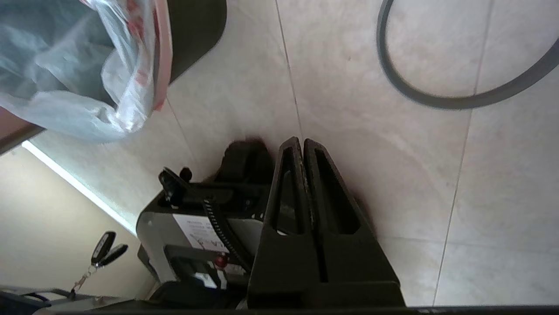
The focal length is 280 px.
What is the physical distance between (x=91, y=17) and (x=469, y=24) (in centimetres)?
53.5

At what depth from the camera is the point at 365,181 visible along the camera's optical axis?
62.2 centimetres

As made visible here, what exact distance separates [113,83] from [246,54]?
0.278 m

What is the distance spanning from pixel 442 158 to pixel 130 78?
530 mm

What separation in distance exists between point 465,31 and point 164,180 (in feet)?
1.692

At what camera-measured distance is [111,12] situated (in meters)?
0.252

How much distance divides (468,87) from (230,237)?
1.456 ft

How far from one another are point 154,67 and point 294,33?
268 millimetres

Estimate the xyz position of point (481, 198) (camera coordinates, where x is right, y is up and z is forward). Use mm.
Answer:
(407, -76, 560)

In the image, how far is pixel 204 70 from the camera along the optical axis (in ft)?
1.881

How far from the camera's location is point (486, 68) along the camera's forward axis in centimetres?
42.1

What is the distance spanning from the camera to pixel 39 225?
3.108 ft

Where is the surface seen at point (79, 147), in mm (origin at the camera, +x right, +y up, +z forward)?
(-627, 43, 883)

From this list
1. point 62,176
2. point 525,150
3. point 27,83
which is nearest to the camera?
point 27,83

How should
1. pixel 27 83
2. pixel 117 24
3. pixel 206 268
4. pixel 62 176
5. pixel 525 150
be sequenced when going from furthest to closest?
pixel 62 176, pixel 206 268, pixel 525 150, pixel 27 83, pixel 117 24

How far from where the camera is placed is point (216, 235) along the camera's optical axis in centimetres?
46.5

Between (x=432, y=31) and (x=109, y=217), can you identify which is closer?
(x=432, y=31)

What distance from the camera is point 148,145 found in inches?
30.26

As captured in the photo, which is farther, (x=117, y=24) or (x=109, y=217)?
(x=109, y=217)

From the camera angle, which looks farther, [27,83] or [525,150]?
[525,150]

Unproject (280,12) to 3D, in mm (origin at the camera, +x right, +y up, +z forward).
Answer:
(2, 243, 462)

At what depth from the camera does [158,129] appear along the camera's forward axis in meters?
0.720

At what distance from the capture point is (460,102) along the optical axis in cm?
46.3
